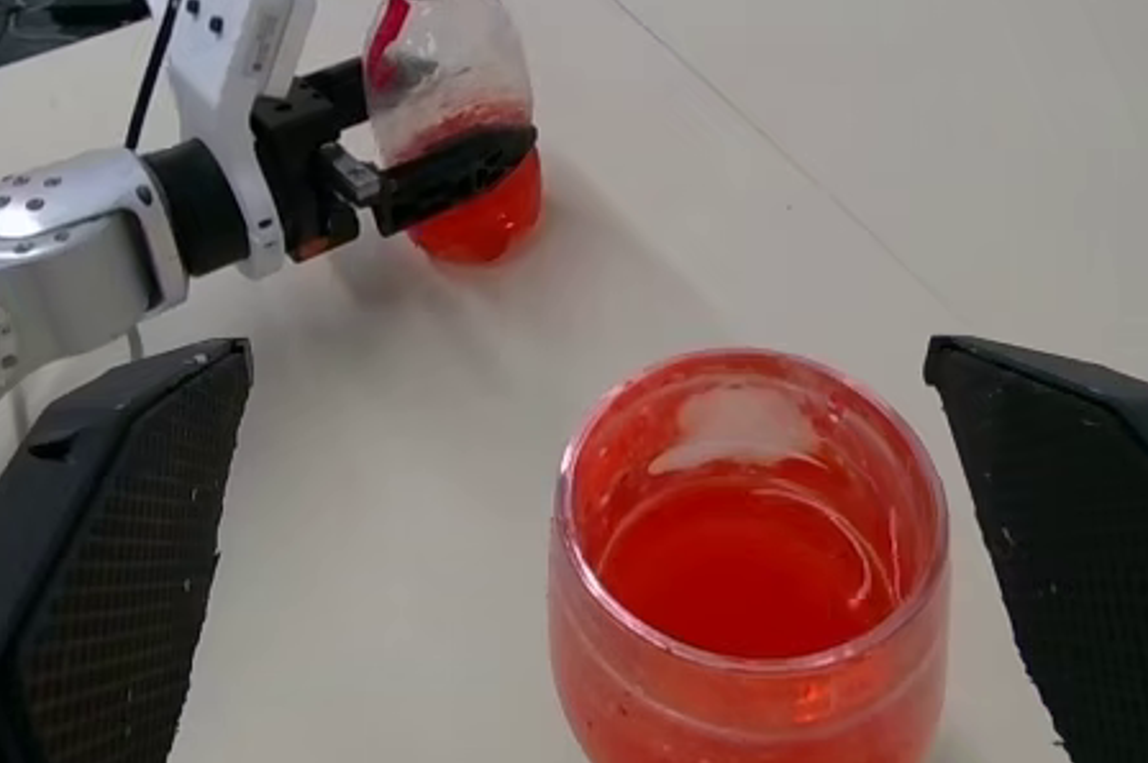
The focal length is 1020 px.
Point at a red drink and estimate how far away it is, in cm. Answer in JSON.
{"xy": [746, 551], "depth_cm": 21.0}
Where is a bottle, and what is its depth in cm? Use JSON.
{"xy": [444, 72], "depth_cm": 38.4}
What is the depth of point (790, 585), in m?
0.204
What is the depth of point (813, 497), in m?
0.205
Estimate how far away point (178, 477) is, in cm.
8.3
